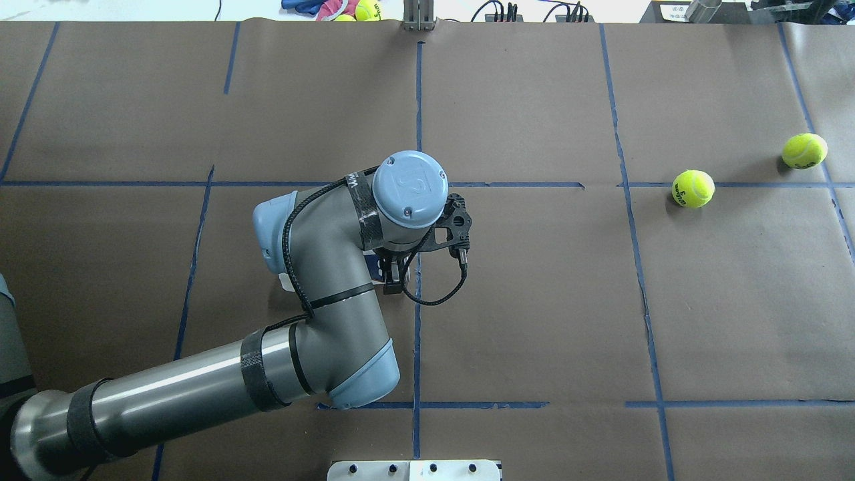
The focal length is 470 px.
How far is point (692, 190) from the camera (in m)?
0.836
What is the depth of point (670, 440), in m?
0.740
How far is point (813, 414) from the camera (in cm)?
76.0
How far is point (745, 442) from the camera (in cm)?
73.9
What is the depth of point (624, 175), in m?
0.903
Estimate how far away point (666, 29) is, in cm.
103.5
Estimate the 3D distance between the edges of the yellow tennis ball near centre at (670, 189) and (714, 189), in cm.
6.9
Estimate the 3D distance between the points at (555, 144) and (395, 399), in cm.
57.1
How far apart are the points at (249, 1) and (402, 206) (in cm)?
104.0
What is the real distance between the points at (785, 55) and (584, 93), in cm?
46.7
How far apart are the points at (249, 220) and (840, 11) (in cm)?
146.9
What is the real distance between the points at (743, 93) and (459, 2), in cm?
69.5
